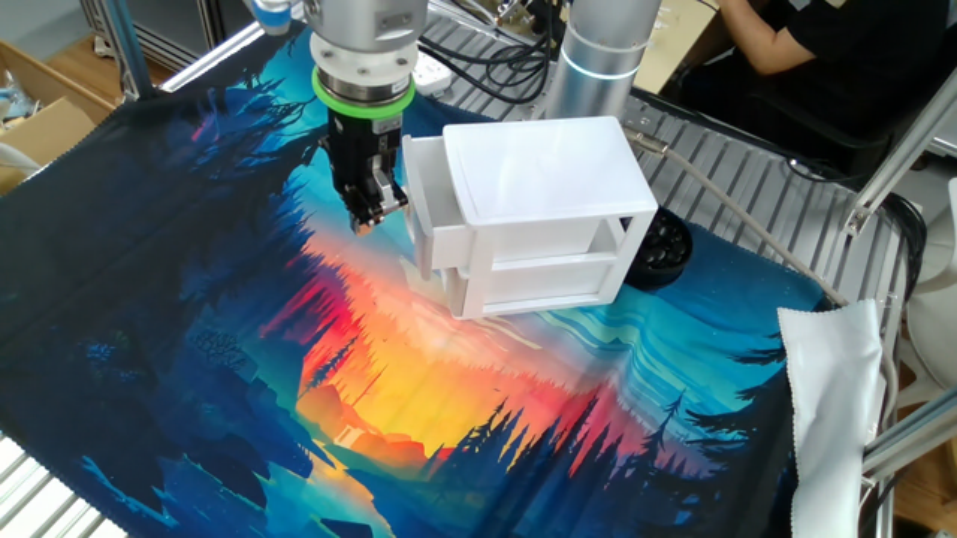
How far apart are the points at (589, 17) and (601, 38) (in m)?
0.034
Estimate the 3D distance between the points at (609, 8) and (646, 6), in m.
0.051
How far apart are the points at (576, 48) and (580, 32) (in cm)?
2.9
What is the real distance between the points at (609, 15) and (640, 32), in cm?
5.6
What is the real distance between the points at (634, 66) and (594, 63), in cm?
7.0
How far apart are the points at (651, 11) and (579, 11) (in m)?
0.103
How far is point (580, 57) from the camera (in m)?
1.020
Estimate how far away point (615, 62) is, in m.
1.007
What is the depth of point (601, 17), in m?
0.957
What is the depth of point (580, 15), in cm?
98.4
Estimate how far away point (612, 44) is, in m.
0.981
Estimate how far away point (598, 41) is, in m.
0.984
